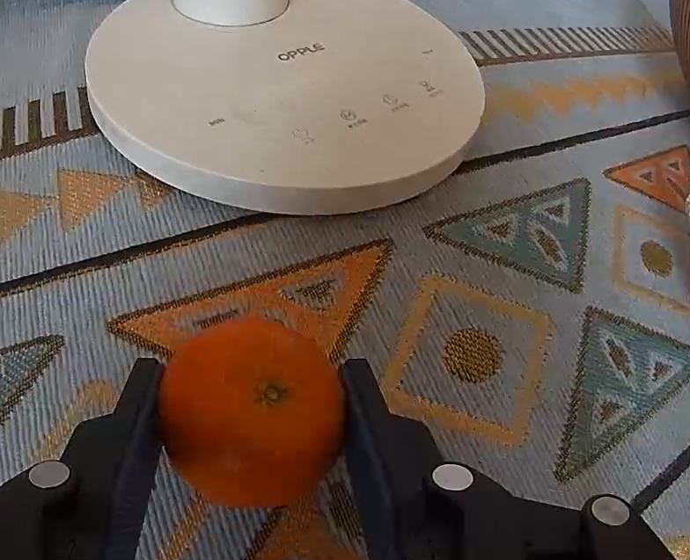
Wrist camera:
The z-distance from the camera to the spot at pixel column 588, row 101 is 24 centimeters.
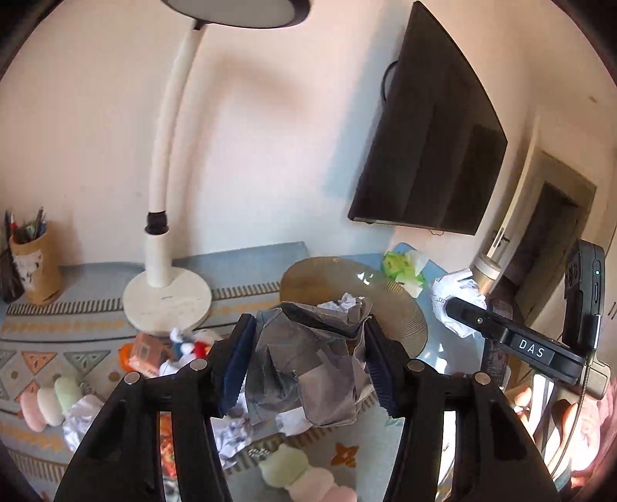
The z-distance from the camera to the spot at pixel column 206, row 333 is 28 centimeters.
